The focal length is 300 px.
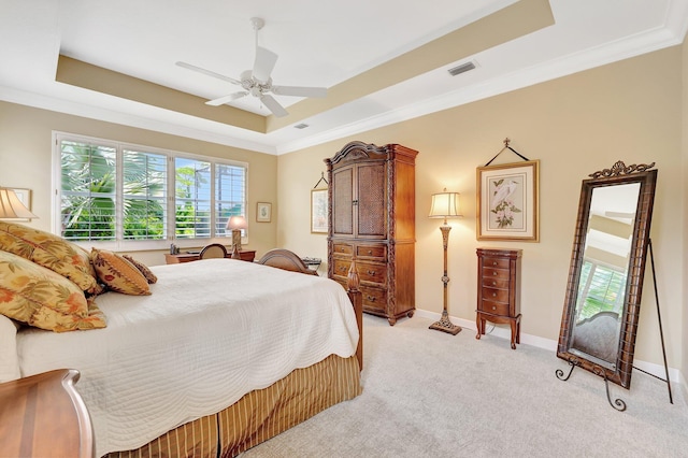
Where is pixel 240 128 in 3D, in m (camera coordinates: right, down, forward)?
(-1.73, -1.67, 4.99)

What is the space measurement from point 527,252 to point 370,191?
1876 mm

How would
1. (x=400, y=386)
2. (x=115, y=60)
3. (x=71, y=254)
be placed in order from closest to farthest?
(x=71, y=254) < (x=400, y=386) < (x=115, y=60)

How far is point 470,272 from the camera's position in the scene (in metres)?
3.53

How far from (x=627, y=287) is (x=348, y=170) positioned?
3.03 m

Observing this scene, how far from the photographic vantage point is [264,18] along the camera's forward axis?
2.80 m

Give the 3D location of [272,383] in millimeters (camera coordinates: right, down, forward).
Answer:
(-394, 850, 1652)

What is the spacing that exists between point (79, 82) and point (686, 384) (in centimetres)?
632

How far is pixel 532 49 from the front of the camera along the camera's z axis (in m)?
2.72

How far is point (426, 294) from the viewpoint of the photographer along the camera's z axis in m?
3.92

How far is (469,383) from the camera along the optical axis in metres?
2.33

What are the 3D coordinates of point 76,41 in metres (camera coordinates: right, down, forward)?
(-2.78, -1.95, 3.12)

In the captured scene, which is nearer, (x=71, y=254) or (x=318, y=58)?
(x=71, y=254)

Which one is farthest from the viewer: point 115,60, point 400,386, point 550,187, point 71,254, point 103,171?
point 103,171

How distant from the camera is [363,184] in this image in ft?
12.9

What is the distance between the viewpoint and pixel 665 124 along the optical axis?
2.44 meters

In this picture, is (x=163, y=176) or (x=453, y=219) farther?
(x=163, y=176)

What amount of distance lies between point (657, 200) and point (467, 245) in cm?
162

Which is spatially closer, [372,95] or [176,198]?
[372,95]

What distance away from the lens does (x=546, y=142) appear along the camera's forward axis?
2992 millimetres

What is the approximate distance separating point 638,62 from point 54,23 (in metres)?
4.88

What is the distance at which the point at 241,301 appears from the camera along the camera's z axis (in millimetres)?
1663

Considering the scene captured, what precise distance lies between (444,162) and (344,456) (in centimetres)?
321
